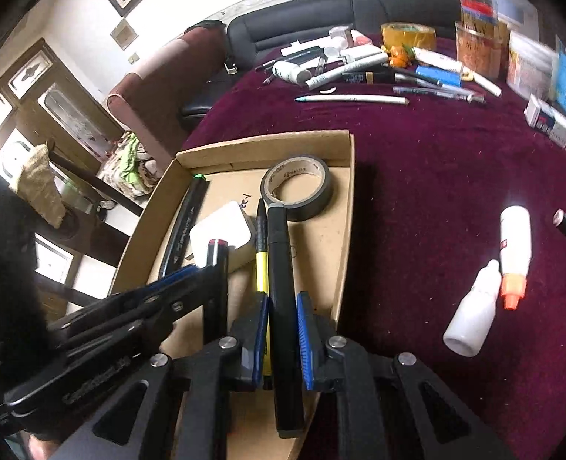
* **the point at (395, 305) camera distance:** 13 centimetres
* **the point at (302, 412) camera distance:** 8 centimetres
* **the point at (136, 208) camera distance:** 65 centimetres
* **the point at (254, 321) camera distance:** 9 centimetres
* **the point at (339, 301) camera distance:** 11 centimetres
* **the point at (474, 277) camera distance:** 11 centimetres
